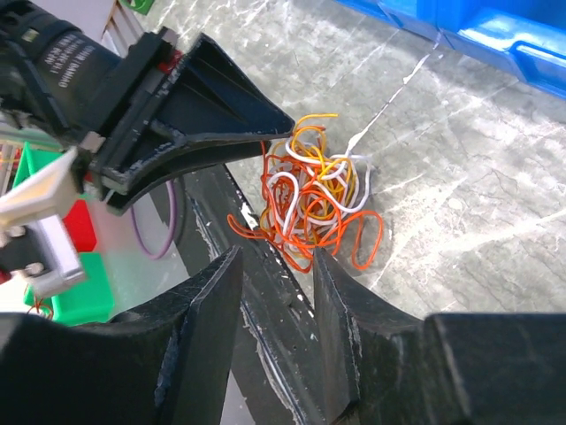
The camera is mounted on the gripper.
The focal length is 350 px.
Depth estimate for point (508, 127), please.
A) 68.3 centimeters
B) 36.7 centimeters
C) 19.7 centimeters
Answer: C)
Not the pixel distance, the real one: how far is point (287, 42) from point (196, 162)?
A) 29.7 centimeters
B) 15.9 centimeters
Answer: B)
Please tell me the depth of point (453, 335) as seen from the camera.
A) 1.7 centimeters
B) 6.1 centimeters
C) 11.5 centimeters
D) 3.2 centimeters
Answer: D)
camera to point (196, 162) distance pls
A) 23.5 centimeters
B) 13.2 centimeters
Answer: A)
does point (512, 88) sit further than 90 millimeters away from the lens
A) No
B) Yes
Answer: B)
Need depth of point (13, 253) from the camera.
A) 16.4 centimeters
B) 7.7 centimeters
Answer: A)
